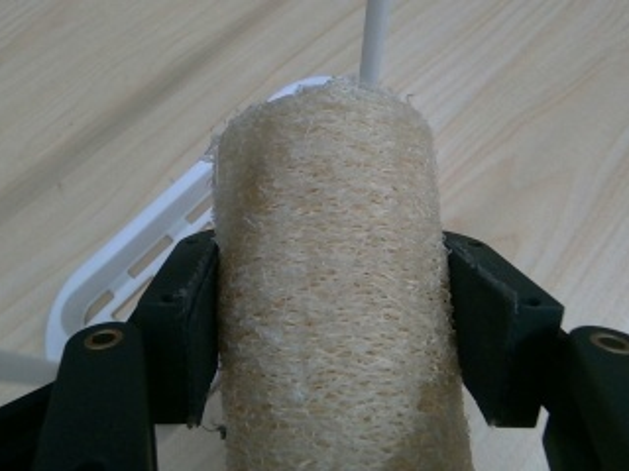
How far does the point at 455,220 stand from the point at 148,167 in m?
0.136

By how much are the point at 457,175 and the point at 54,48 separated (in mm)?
216

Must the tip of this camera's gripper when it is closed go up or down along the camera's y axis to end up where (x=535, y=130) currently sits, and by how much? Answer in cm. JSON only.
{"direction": "up", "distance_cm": 5.5}

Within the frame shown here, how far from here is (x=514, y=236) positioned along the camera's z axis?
0.177 m

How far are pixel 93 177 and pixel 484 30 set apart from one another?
0.671 feet

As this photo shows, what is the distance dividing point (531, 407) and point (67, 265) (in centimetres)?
17.2

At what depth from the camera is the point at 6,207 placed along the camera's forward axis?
0.183m

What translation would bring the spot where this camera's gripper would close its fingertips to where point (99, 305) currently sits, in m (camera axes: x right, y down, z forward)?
(-0.088, 0.020, 0.050)

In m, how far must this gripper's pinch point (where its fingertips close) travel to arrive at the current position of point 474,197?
0.097

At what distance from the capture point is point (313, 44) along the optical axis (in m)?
0.218

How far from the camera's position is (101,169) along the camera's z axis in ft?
0.623

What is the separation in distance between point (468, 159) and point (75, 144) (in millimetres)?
181

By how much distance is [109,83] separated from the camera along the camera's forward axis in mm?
210

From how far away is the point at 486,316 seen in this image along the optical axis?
0.072 meters

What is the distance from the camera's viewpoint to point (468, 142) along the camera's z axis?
0.194 m

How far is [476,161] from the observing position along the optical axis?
19.0 cm

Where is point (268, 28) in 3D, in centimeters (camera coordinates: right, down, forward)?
(-2.4, -10.9, 22.3)

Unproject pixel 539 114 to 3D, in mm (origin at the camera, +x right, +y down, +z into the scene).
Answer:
(102, -55, 200)

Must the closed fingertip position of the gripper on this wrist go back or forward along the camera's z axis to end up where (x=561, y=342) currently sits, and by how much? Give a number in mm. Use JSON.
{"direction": "back", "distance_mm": 47}

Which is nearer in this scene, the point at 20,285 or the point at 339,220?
the point at 339,220

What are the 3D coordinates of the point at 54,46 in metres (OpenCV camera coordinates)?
(-0.140, -0.102, 0.220)

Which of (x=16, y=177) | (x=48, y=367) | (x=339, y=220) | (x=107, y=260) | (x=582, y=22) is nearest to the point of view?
(x=339, y=220)

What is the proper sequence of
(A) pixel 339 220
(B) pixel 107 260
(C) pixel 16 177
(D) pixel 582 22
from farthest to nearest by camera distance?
(D) pixel 582 22
(C) pixel 16 177
(B) pixel 107 260
(A) pixel 339 220

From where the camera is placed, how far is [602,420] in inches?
2.13

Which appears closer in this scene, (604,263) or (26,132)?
(604,263)

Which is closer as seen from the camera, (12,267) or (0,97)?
(12,267)

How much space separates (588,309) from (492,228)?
0.045 m
